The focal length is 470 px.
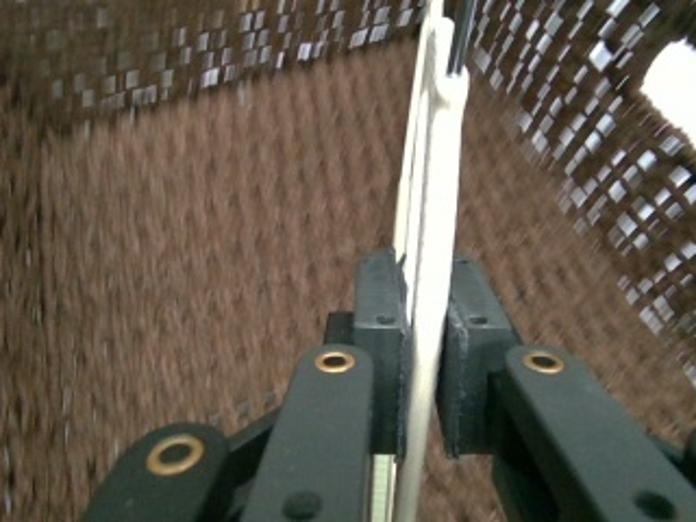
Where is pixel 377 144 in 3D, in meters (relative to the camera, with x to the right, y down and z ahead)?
(0.016, -0.063, 0.256)

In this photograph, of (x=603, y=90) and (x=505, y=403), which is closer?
(x=505, y=403)

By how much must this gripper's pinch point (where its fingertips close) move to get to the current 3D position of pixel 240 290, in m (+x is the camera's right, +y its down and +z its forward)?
(-0.063, 0.007, 0.106)

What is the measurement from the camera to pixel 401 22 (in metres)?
0.282

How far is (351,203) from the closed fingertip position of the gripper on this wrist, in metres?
0.132

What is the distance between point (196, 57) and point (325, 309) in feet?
0.512

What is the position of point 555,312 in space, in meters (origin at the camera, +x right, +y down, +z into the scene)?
(0.094, 0.023, 0.211)

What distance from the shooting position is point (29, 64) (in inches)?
9.00

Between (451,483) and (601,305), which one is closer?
(451,483)

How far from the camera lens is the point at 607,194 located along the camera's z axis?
0.211 meters

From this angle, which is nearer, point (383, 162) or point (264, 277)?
point (264, 277)

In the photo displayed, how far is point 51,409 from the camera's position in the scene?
0.191 metres

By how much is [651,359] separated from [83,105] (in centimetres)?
30.6

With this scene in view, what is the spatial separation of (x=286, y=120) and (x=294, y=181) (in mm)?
42

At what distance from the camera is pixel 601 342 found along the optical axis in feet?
0.668

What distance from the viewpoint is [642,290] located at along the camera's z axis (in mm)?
207

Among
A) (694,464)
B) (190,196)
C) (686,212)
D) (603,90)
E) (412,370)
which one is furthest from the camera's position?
(190,196)

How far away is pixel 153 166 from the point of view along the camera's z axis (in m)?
0.250

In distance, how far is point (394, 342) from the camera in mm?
79

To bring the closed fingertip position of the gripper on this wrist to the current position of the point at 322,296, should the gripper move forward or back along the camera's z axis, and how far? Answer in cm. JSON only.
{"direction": "forward", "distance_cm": 10.4}

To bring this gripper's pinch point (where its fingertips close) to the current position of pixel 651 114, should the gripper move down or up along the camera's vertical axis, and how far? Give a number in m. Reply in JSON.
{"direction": "up", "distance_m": 0.063}

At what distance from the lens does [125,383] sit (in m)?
0.199

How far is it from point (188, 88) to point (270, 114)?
0.049 meters

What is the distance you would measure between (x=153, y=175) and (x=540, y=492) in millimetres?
237

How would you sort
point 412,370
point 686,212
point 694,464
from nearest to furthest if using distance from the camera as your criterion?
point 694,464
point 412,370
point 686,212

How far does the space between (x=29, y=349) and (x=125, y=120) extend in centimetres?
13.5

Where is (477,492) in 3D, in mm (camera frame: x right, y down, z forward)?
(50, 89, 179)
